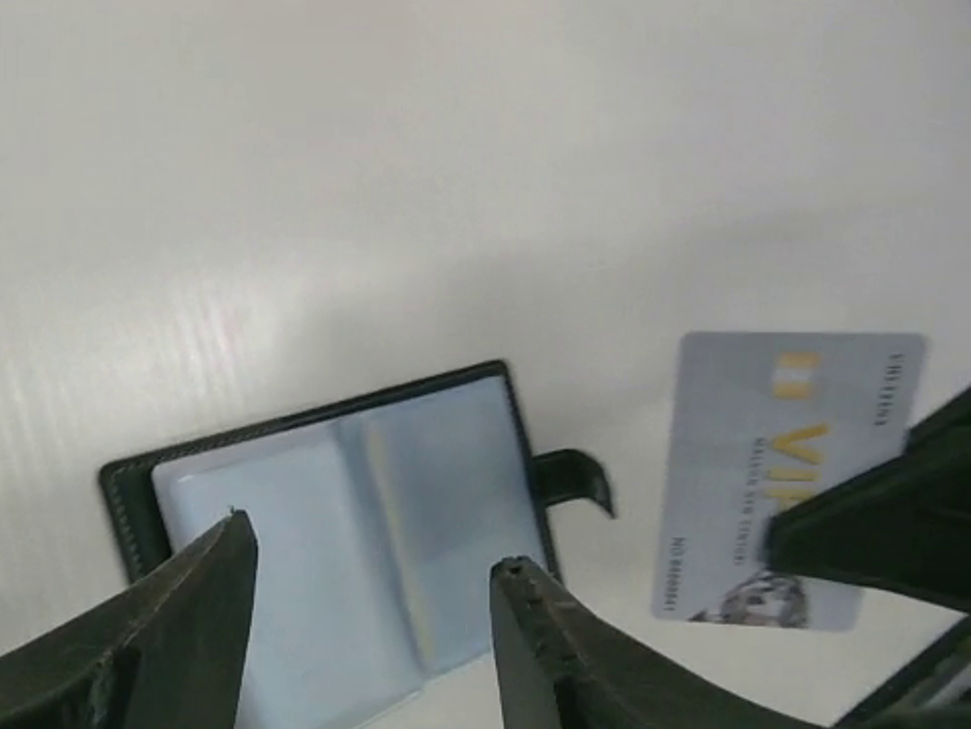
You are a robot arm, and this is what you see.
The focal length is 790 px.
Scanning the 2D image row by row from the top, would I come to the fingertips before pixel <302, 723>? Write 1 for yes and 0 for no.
1
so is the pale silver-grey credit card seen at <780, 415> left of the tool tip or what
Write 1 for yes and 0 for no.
0
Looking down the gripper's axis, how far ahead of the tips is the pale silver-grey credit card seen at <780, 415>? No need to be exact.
5 cm
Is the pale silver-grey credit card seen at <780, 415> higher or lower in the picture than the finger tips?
higher
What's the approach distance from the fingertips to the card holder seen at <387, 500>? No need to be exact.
8 cm
